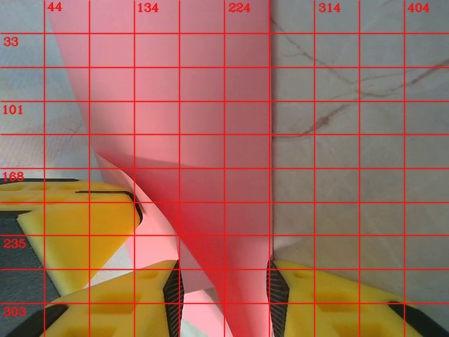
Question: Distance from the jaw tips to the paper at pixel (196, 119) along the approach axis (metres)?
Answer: about 0.014 m

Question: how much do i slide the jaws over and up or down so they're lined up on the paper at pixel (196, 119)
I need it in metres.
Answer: left: 0.009 m / up: 0.049 m

